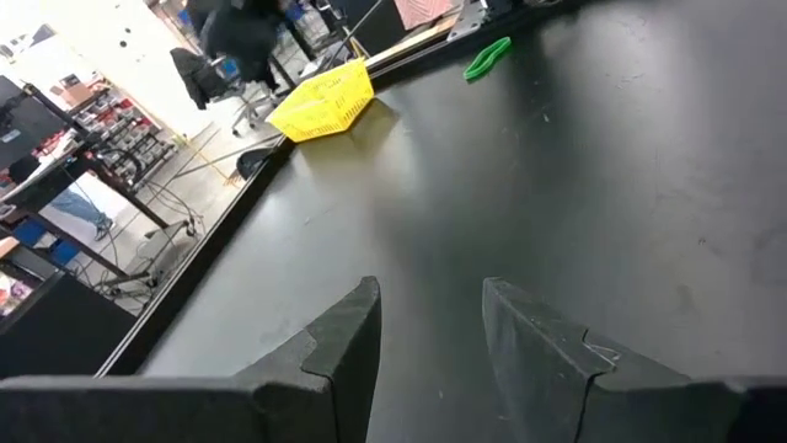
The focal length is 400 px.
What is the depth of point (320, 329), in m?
0.07
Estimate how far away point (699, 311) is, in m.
0.18
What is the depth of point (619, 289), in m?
0.21
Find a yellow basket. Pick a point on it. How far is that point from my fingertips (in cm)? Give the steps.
Where the fingertips would meet: at (434, 295), depth ≈ 11.0 cm
Yellow basket: at (326, 102), depth ≈ 54.9 cm
Ahead = object depth - fingertip depth = 54.9 - 11.0 = 43.9 cm
Right of the fingertips ≈ -10.8 cm
Down from the fingertips ≈ -18.9 cm
Straight-line distance = √(ahead² + right² + down²) = √(43.9² + (-10.8)² + (-18.9)²) = 49.0 cm
